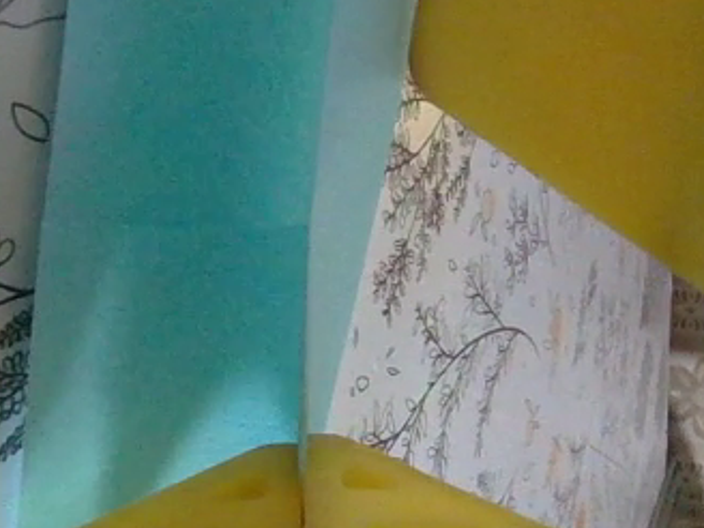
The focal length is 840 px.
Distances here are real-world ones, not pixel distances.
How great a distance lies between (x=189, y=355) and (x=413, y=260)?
82 millimetres

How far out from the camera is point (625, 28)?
7.6 cm

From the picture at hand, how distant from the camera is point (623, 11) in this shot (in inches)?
2.99

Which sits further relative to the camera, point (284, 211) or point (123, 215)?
point (284, 211)

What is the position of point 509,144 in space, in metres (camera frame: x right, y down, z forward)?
(0.016, -0.012, 0.087)

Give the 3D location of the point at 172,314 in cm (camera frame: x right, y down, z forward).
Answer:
(-2.1, 0.6, 9.9)

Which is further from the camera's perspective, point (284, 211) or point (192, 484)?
point (284, 211)

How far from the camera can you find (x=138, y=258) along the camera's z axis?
0.308 ft

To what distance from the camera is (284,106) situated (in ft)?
0.358

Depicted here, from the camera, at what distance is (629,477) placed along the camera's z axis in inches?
19.16

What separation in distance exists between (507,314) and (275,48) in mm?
153

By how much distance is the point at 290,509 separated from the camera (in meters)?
0.077

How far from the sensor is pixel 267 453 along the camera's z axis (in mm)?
88

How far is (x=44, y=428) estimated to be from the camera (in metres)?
0.086

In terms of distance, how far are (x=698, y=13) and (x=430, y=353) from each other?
12.5cm

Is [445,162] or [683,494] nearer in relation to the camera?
[445,162]

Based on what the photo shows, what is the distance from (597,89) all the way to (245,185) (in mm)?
45
